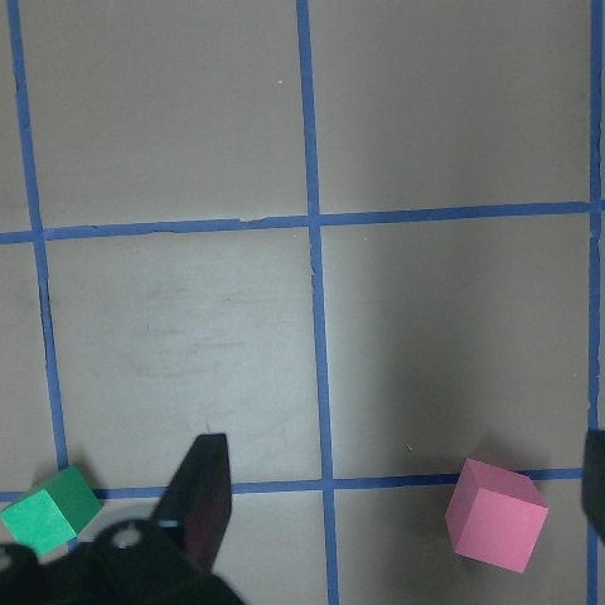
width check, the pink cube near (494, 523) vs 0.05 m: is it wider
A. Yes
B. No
A. Yes
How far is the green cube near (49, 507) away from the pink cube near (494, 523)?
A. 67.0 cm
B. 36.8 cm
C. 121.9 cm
B. 36.8 cm
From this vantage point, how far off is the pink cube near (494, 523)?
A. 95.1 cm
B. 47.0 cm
B. 47.0 cm
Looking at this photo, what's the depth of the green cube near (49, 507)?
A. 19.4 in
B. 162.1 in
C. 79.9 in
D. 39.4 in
A. 19.4 in
